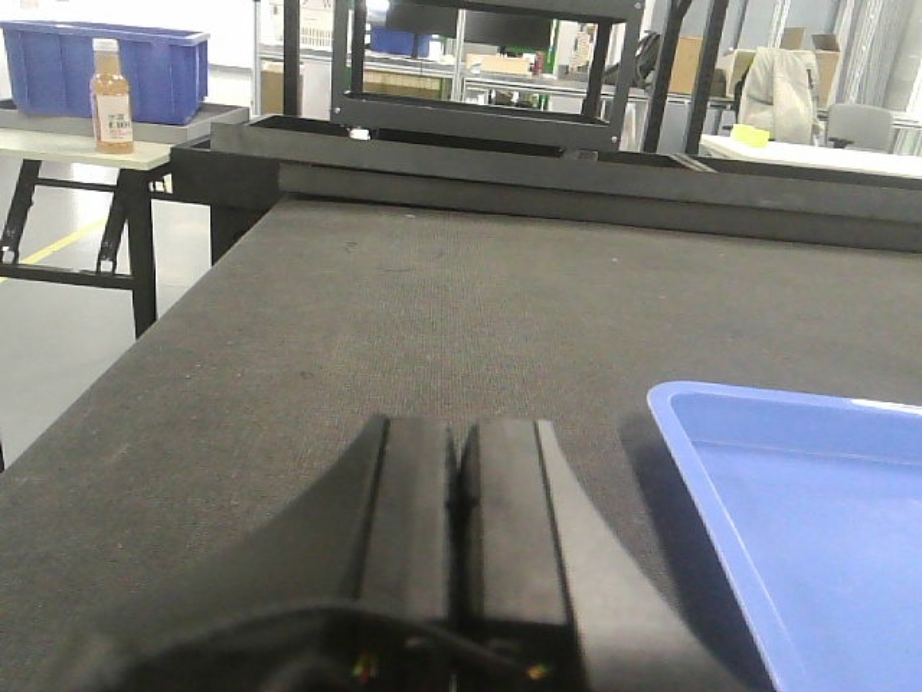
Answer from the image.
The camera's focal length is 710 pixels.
In the real world, how long is the brown bottle?

7.4 in, roughly.

Seen from the camera, which is farther off, the brown bottle or the black rail?

the brown bottle

